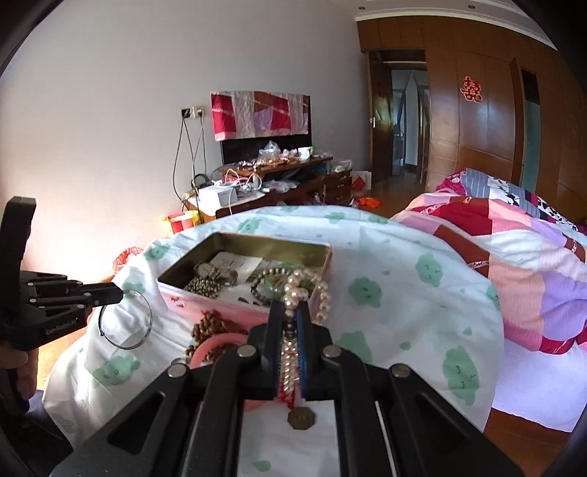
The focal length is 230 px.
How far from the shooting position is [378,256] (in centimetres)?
35.1

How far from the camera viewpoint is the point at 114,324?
0.740 ft

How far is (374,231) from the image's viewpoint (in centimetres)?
41.9

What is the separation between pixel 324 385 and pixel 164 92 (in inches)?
67.92

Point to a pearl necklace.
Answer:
(304, 293)

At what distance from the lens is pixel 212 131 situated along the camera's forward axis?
1.433m

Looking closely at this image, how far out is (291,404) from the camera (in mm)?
159

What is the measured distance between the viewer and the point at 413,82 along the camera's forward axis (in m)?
2.659

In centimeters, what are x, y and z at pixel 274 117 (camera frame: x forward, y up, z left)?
(155.7, 104.9, 9.4)

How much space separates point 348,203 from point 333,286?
80.44 inches

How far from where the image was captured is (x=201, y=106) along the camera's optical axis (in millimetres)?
1301

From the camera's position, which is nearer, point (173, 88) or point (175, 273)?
point (175, 273)

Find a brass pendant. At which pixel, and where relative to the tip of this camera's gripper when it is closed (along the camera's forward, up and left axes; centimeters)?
[301, 417], offset (2.0, -10.3, -1.1)

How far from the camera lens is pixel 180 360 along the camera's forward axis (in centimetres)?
20.3

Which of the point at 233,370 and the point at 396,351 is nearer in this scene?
the point at 233,370

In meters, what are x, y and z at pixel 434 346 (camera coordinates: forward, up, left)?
(0.186, -0.104, -0.158)

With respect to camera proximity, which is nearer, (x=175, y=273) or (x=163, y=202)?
(x=175, y=273)

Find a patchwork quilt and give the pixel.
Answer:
[514, 257]

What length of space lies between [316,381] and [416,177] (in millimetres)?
4759

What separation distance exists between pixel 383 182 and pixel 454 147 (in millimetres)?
1409
